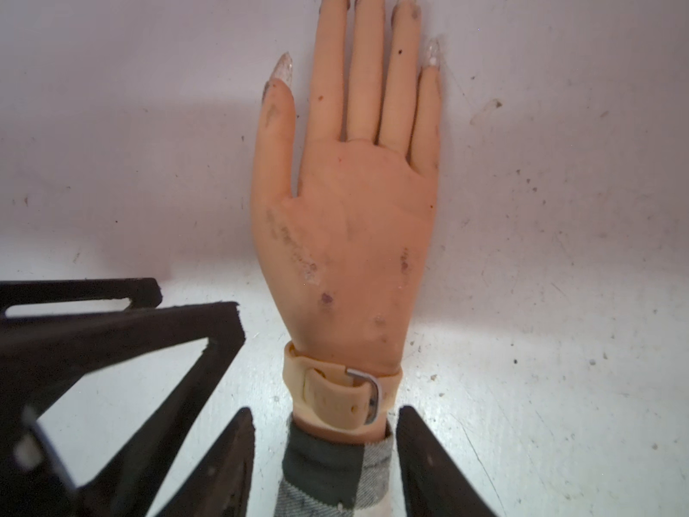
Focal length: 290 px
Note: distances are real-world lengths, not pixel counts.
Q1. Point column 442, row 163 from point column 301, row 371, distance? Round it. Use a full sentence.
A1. Point column 301, row 371 lies at a distance from point column 442, row 163 of about 12 cm.

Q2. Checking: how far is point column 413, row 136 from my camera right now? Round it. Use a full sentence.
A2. From the viewpoint of this photo, point column 413, row 136 is 14 cm away.

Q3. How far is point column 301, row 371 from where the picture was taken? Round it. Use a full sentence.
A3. From the look of it, point column 301, row 371 is 12 cm from the camera.

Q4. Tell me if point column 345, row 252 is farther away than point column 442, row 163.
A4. no

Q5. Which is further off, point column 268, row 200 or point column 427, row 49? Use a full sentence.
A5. As for point column 268, row 200 and point column 427, row 49, the farther away is point column 427, row 49.

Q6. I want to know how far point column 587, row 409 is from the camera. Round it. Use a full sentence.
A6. The camera's distance to point column 587, row 409 comes out to 15 cm.

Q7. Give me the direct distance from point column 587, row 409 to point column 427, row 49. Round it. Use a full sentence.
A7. A straight line from point column 587, row 409 to point column 427, row 49 would be 19 cm long.

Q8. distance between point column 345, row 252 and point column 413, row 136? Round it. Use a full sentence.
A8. The 3D distance between point column 345, row 252 and point column 413, row 136 comes to 7 cm.

